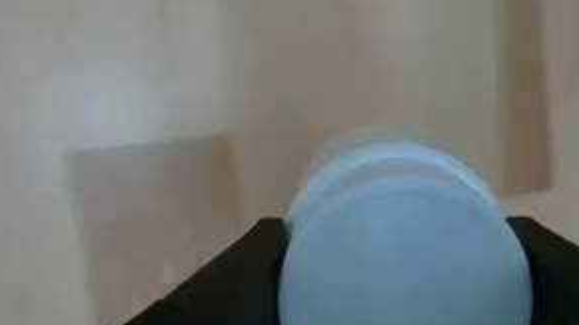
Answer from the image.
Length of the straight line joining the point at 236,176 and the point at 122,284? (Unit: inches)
1.8
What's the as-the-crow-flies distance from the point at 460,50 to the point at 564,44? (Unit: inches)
1.1
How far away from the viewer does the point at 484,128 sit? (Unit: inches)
6.9
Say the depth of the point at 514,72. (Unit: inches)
6.7
